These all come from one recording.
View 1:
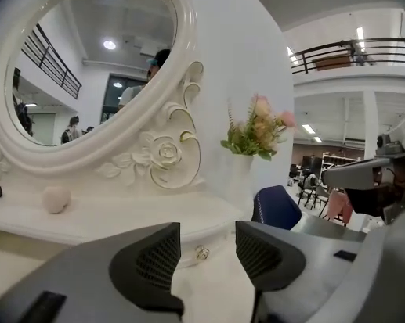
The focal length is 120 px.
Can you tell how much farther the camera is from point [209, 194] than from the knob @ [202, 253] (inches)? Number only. 5.0
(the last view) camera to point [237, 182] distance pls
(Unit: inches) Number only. 10.9
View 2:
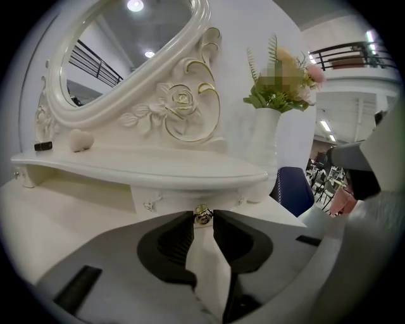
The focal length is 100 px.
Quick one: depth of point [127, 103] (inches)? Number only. 5.7
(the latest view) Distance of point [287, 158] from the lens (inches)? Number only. 14.3
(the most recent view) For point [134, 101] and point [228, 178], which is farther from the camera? point [134, 101]
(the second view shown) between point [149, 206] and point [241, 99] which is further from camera point [241, 99]
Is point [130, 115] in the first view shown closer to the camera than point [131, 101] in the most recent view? Nope.
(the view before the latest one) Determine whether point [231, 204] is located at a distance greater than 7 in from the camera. Yep.
